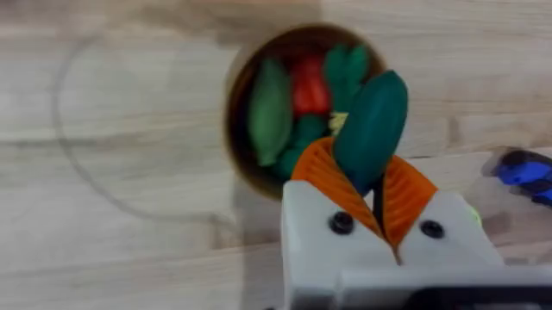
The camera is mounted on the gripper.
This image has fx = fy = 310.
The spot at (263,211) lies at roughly fourteen inches from the camera.
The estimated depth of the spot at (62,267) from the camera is thirteen inches.
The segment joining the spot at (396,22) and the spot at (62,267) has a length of seventeen inches.
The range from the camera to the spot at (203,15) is twelve inches.
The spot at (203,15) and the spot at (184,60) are two inches apart.
